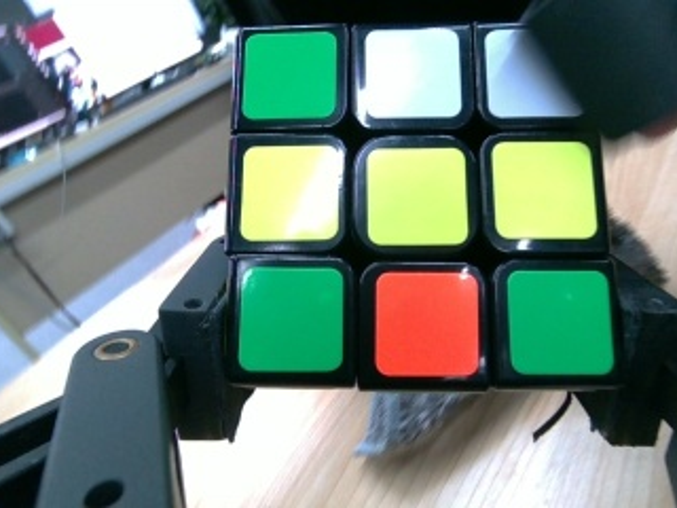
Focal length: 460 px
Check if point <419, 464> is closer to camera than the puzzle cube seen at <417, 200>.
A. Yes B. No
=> B. No
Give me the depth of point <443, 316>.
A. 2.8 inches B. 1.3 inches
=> A. 2.8 inches
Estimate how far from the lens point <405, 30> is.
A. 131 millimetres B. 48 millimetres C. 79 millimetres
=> C. 79 millimetres
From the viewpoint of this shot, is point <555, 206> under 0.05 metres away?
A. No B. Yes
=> A. No
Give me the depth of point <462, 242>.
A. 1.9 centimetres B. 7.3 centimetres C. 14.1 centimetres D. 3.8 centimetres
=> B. 7.3 centimetres
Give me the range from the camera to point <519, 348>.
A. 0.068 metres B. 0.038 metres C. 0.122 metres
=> A. 0.068 metres
